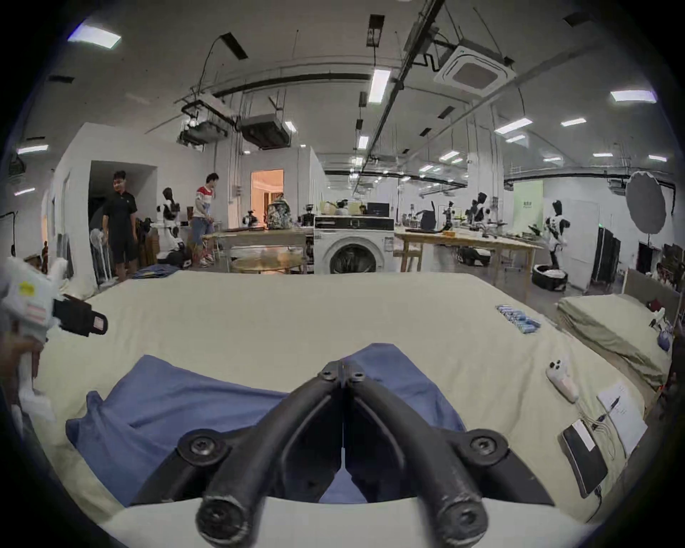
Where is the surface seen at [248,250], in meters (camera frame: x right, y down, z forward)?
(-1.007, -0.252, 2.019)

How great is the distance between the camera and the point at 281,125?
470.1 centimetres

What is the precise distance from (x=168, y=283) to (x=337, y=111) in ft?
28.168

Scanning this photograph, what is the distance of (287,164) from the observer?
5.704 meters

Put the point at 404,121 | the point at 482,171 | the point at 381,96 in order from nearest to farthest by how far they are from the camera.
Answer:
the point at 381,96 → the point at 482,171 → the point at 404,121

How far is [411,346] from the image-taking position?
0.442 meters

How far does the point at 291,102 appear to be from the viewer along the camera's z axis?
5370 mm

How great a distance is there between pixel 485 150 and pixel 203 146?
9037mm

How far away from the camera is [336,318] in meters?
0.574

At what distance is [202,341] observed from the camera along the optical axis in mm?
412

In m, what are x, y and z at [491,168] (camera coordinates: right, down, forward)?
(4.766, -3.373, 4.785)

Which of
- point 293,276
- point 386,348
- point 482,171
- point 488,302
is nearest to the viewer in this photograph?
point 386,348

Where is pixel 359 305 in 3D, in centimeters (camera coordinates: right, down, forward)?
(5.7, 10.3, 66.2)

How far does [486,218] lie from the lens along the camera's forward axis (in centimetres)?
338.0

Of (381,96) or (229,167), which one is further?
(229,167)

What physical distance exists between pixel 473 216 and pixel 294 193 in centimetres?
508.3

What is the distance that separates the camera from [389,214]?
7.803 metres

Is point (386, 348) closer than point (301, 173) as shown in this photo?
Yes

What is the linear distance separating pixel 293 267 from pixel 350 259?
1.670ft

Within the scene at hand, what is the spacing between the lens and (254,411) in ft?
0.850

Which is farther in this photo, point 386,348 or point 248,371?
point 386,348

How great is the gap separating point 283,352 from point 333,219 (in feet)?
3.767

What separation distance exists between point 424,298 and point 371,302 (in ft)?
0.678
